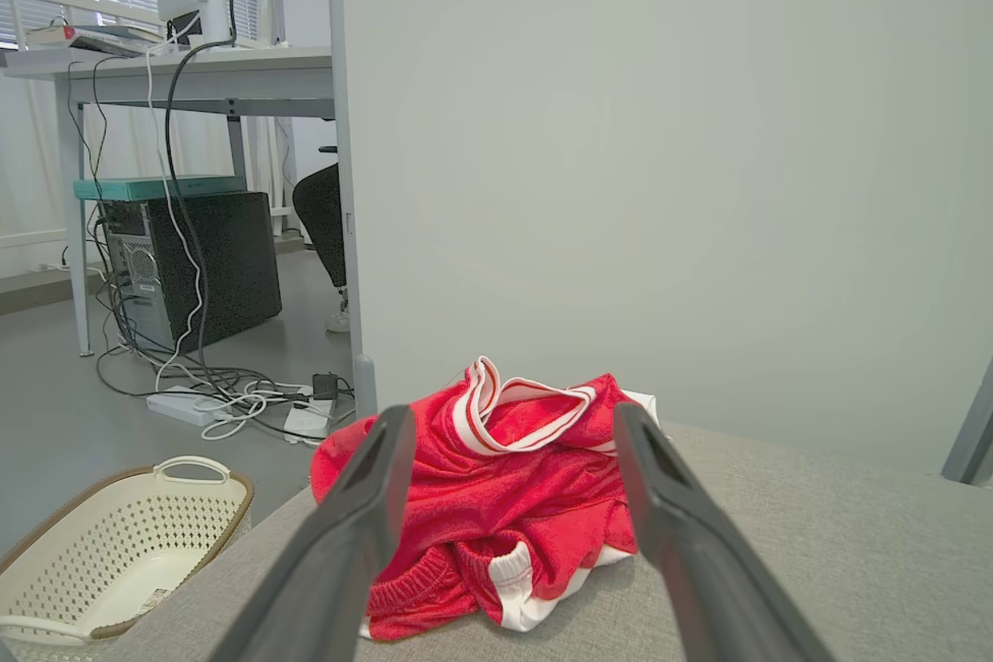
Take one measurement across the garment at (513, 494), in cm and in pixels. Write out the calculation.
Actual size ≈ 14.3 cm
Edges: (495, 620), (530, 380)
Apparent size = √((530 - 495)² + (620 - 380)²) = 243 px
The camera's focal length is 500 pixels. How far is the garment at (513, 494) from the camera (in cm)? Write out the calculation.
Distance from the camera = focal length · actual size / apparent size = 500 · 14.3 / 243 = 29.4 cm
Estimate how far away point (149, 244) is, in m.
1.399
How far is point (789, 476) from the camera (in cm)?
41.9
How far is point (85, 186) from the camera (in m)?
1.281
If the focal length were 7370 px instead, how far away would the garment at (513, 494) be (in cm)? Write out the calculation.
Distance from the camera = focal length · actual size / apparent size = 7370 · 14.3 / 243 = 433.7 cm
